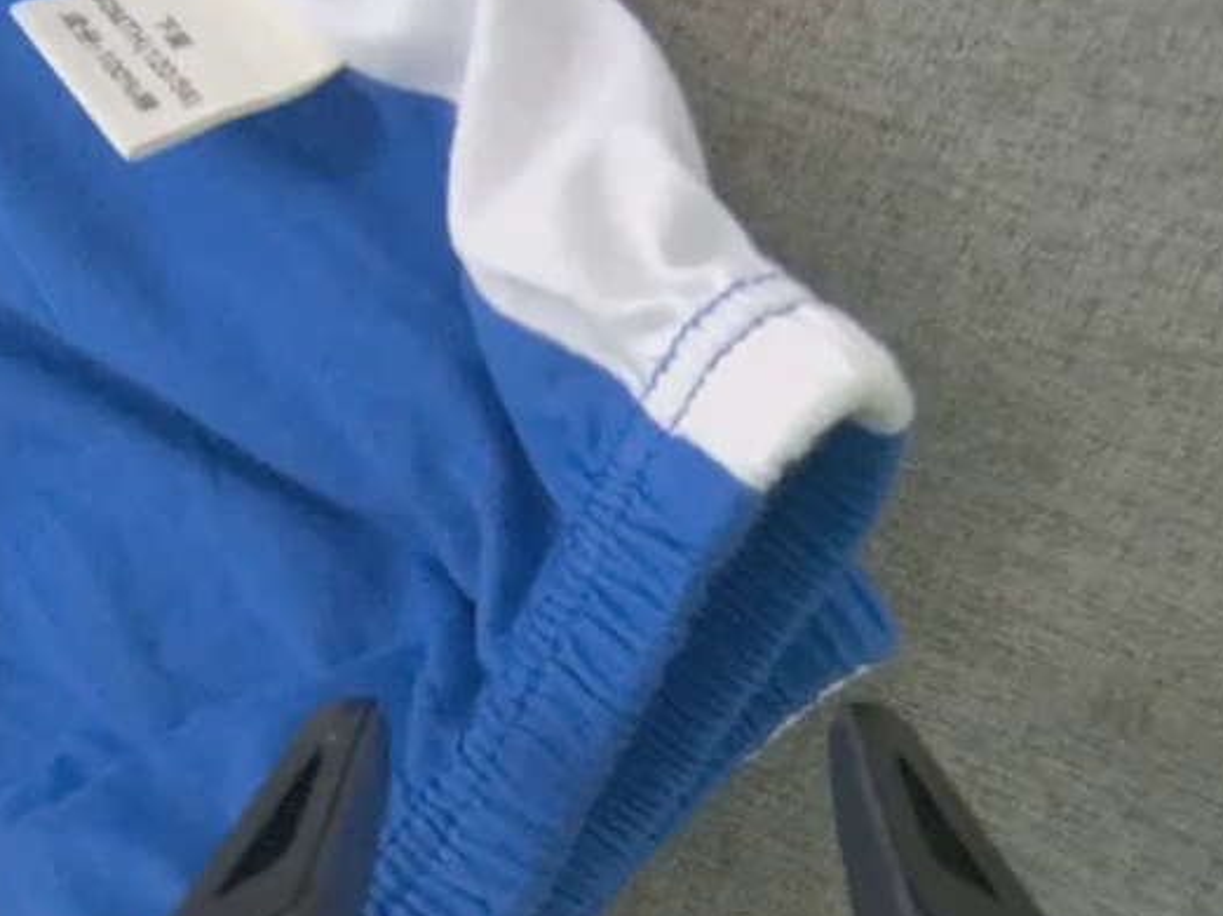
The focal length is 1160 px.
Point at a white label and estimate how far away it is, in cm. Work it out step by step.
Position in the image: (174, 41)
Edge pixels: (66, 85), (277, 0)
Apparent size = √((277 − 66)² + (85 − 0)²) = 227 px
Physical size ≈ 2.6 cm
Depth = focal length × physical size ÷ apparent size = 1160 × 2.6 ÷ 227 = 13.3 cm
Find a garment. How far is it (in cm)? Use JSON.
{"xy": [289, 416], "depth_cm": 13.8}
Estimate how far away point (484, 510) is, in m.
0.130
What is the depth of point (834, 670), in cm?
13.1
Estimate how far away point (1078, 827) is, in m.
0.142
